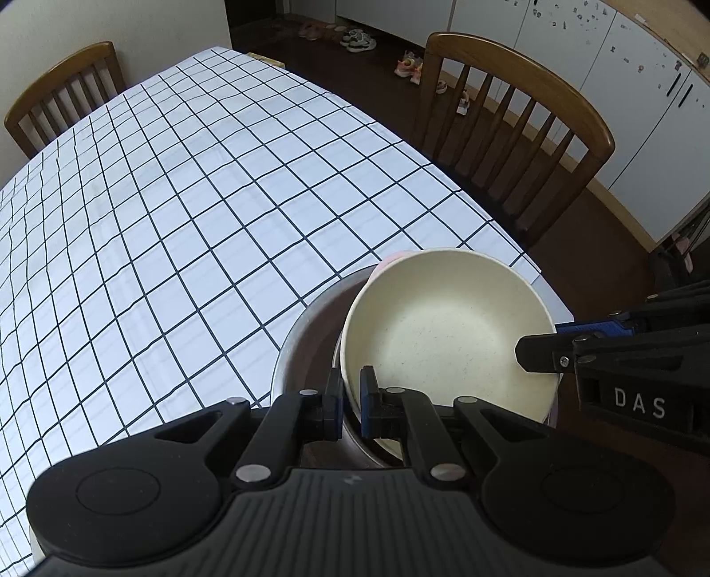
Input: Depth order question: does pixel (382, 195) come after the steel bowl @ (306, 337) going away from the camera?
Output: Yes
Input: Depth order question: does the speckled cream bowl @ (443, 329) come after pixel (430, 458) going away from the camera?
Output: Yes
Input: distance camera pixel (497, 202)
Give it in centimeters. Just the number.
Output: 75.2
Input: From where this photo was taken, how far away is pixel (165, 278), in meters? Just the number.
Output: 0.273
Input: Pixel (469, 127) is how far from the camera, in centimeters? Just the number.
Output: 68.0
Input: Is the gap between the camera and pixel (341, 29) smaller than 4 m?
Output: Yes
